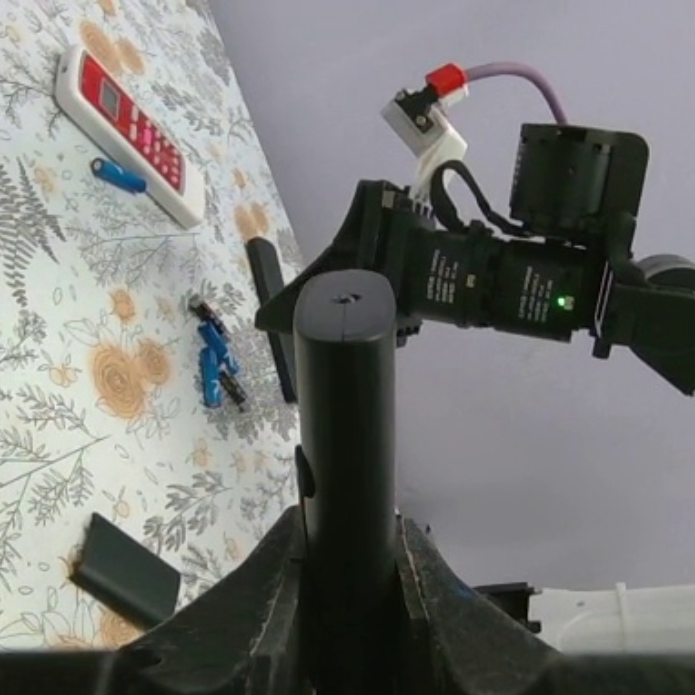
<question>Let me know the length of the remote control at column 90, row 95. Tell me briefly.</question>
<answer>close to 13 cm</answer>
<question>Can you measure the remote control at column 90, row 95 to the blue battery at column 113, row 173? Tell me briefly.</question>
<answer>About 5 cm.</answer>
